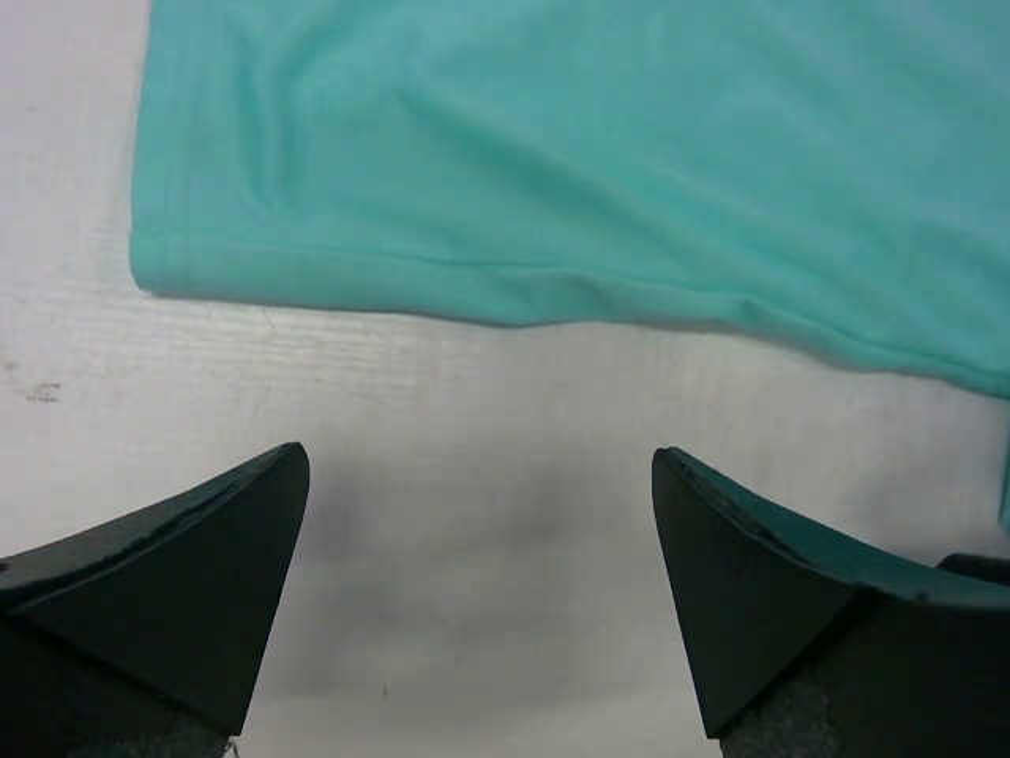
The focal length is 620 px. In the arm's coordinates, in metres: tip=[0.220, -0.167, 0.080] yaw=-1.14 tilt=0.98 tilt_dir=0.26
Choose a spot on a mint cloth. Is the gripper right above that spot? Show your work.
Mint cloth: pixel (780, 169)
Spot straight below the gripper: (440, 448)
Gap right in the picture ~ 0.131 m
Gap up in the picture ~ 0.111 m
Picture right, in the arm's axes = (cos(yaw), sin(yaw)) = (cos(-1.14), sin(-1.14)) = (0.418, -0.909)
Picture up, in the arm's axes = (-sin(yaw), cos(yaw)) = (0.909, 0.418)
Move = gap right * picture right + gap up * picture up = 0.131 * (0.418, -0.909) + 0.111 * (0.909, 0.418) = (0.156, -0.073) m
Target = tip + move = (0.220, -0.167) + (0.156, -0.073) = (0.376, -0.240) m
Length of the move = sqrt(0.156**2 + (-0.073)**2) = 0.172 m
Lined up (within 0.02 m)? 0.172 >= 0.02, so no
